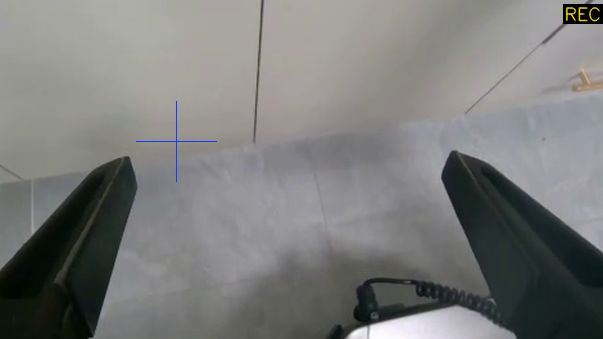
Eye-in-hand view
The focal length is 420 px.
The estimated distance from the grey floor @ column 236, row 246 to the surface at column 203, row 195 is 11 centimeters.
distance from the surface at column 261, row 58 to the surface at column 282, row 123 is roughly 17 centimeters
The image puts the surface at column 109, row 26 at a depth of 34 centimeters.
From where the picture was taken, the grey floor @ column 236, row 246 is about 75 centimeters away.
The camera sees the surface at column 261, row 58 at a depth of 44 centimeters.
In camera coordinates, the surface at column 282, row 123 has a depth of 61 centimeters.
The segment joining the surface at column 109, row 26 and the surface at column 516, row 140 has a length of 82 centimeters.
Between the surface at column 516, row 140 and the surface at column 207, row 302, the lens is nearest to the surface at column 207, row 302.
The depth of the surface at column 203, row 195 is 75 centimeters.
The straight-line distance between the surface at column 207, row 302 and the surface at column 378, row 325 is 32 centimeters.
